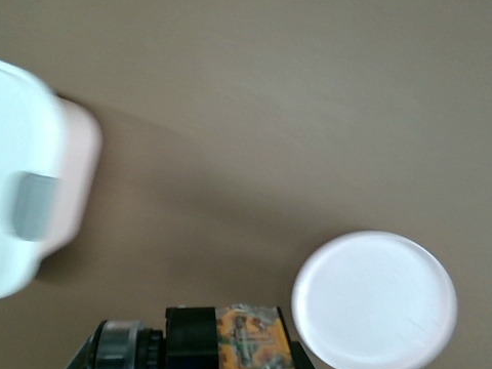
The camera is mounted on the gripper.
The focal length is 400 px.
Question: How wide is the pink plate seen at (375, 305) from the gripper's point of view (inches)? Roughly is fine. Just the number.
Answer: 8

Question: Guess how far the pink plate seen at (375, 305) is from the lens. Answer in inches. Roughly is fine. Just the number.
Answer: 19

